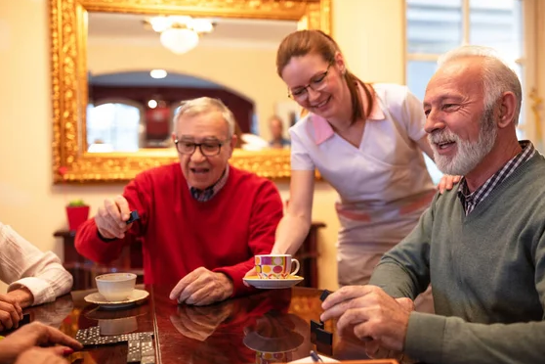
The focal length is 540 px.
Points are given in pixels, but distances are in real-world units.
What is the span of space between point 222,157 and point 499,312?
123cm

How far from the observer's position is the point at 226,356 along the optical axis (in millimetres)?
1147

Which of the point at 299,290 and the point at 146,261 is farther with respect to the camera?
the point at 146,261

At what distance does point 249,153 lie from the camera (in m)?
3.45

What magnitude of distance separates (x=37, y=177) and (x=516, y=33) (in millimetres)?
3421

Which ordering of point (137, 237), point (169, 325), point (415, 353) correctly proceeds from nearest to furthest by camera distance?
1. point (415, 353)
2. point (169, 325)
3. point (137, 237)

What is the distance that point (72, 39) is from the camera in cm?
321

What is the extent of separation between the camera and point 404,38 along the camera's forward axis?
11.9ft

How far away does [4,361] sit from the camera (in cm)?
104

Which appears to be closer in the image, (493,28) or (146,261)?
(146,261)

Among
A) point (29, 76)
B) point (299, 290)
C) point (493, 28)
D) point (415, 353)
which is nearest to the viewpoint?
point (415, 353)

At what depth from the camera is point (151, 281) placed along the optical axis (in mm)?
2205

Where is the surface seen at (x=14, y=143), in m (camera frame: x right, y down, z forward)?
(-1.51, -0.23, 3.18)

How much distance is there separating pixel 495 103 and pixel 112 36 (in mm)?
2567

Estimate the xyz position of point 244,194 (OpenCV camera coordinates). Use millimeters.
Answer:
(-115, 51, 2239)

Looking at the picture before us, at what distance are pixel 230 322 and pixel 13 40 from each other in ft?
8.30

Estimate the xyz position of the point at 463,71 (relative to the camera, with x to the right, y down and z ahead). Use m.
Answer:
(0.49, -0.28, 1.39)

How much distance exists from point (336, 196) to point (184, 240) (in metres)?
1.56

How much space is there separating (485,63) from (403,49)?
7.70ft

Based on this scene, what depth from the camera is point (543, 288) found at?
112 cm

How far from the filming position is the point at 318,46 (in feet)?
6.56

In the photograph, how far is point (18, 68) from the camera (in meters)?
3.18
